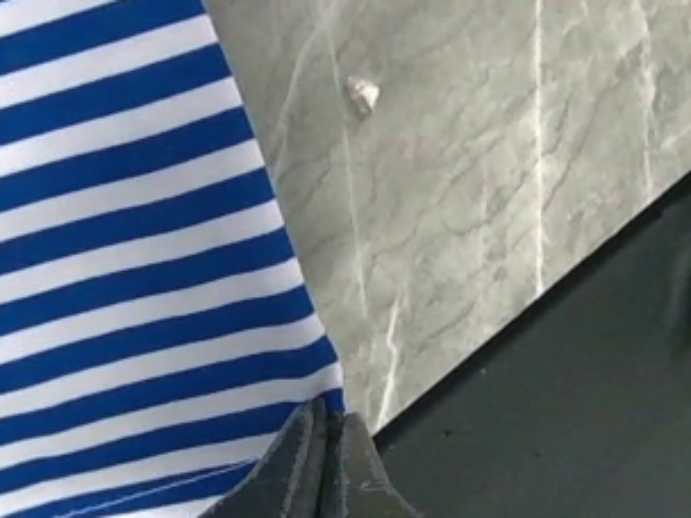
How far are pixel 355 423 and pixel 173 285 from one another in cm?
5.6

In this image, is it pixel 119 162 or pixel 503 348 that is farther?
pixel 503 348

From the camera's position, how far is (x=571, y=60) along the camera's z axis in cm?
21.0

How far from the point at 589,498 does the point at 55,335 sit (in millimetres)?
166

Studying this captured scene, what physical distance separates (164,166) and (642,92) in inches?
4.91

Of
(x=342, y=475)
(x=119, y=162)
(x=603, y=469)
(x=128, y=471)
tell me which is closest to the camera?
(x=342, y=475)

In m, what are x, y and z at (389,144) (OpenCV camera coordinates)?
(0.010, -0.024, 0.192)

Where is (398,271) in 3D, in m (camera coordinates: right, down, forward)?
(0.012, 0.003, 0.203)

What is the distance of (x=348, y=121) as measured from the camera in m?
0.19

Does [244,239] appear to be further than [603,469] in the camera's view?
No

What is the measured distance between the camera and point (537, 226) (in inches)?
8.65

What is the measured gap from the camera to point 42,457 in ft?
0.57

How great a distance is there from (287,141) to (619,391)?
129 mm

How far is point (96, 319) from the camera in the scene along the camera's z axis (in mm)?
170

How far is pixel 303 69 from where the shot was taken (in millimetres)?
178

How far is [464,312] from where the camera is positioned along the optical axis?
8.52 inches

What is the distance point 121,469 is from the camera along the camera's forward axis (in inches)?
7.14

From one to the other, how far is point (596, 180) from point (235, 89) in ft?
0.34

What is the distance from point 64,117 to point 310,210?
0.05 m

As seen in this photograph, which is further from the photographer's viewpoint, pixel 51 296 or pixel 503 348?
pixel 503 348

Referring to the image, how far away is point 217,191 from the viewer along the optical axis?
0.560 feet

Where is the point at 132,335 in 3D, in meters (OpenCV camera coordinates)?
(-0.041, 0.015, 0.174)

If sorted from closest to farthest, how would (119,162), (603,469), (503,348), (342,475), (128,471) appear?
(342,475) → (119,162) → (128,471) → (503,348) → (603,469)
